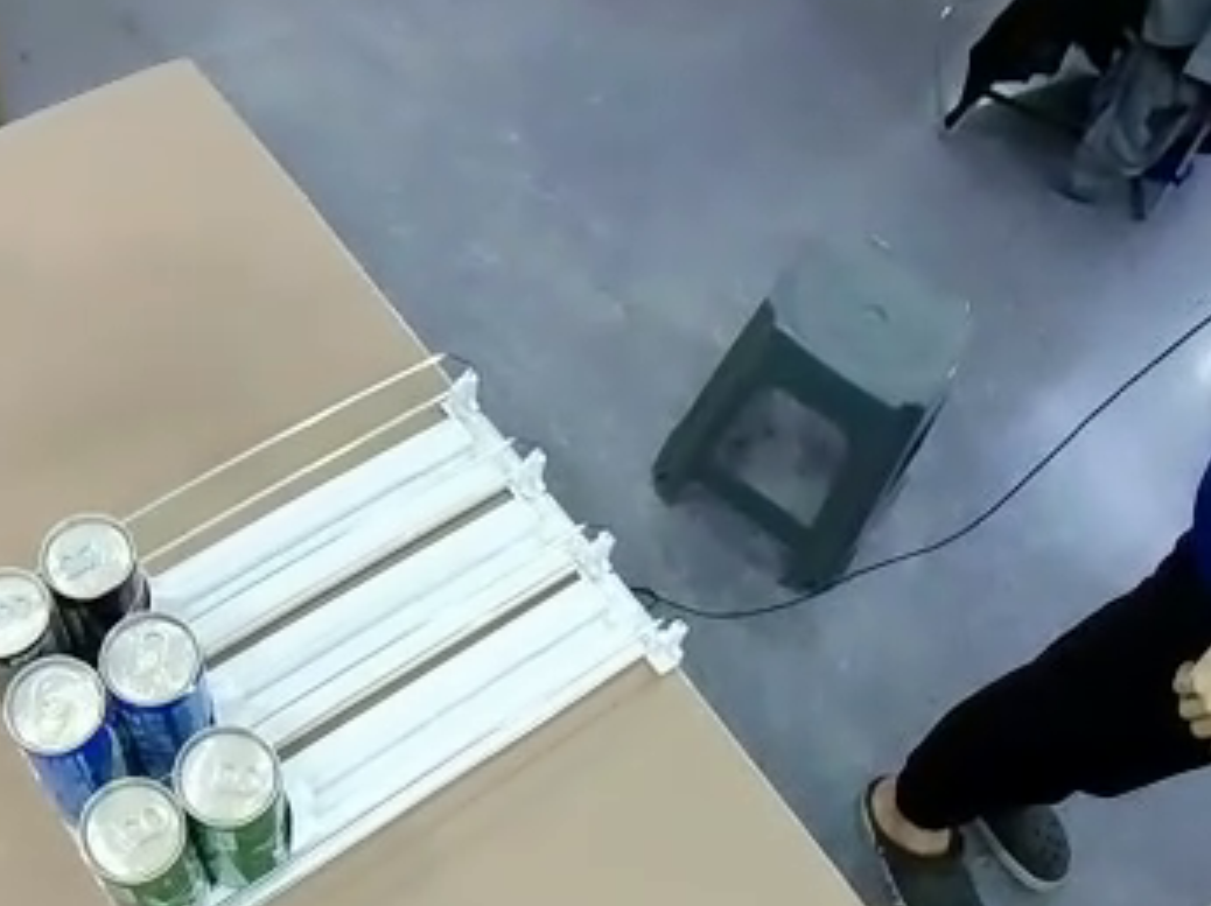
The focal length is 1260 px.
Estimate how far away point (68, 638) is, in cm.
66.3
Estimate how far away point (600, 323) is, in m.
2.05
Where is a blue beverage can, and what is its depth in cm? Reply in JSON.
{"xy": [148, 659], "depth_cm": 60.4}
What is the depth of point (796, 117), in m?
2.37
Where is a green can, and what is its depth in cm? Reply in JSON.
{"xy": [225, 764], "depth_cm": 59.1}
